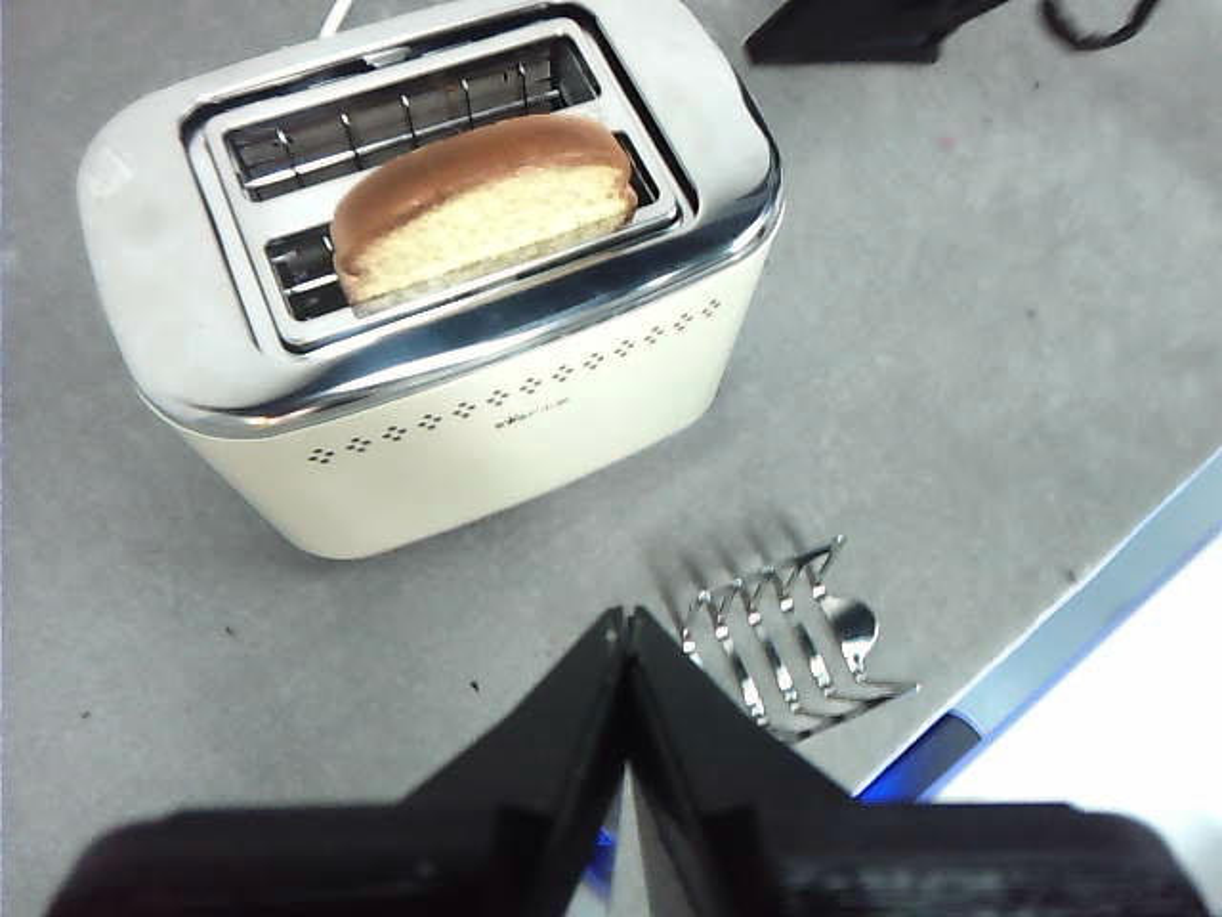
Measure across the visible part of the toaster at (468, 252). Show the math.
True size ≈ 24.2 cm
Edges: (129, 369), (774, 148)
Size in the image = sqrt((774 - 129)^2 + (369 - 148)^2) = 682 px
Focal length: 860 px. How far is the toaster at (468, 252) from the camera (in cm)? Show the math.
Depth = focal length * true size / size in the image = 860 * 24.2 / 682 = 30.5 cm
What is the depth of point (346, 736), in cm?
41.6
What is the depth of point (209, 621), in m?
0.432
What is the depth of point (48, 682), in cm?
41.7
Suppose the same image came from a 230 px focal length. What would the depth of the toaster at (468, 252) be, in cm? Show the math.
Depth = focal length * true size / size in the image = 230 * 24.2 / 682 = 8.2 cm
